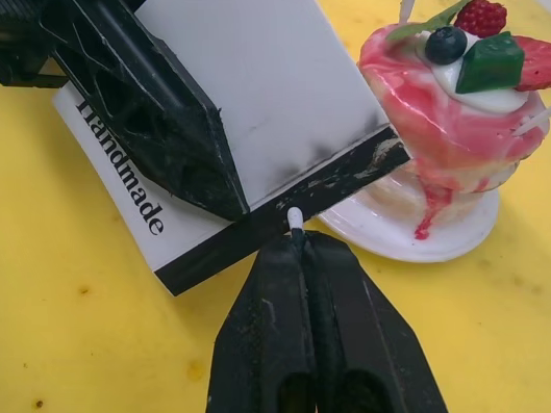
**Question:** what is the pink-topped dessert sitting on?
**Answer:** a white plate

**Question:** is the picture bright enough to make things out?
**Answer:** yes, it's evenly lit and easy to make things out, though a bit soft in the details.

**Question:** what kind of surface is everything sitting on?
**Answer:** it's a plain yellow surface with a few small dark spots.

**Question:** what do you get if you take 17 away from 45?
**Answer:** 28

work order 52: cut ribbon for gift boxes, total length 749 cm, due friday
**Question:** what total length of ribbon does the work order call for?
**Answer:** it calls for 749 cm of ribbon.

**Question:** Measure the matchbox located at (245, 111) to the match located at (295, 218), straight line. Answer in a sentence.
**Answer:** The straight-line distance between the matchbox located at (245, 111) and the match located at (295, 218) is 3.2 cm.

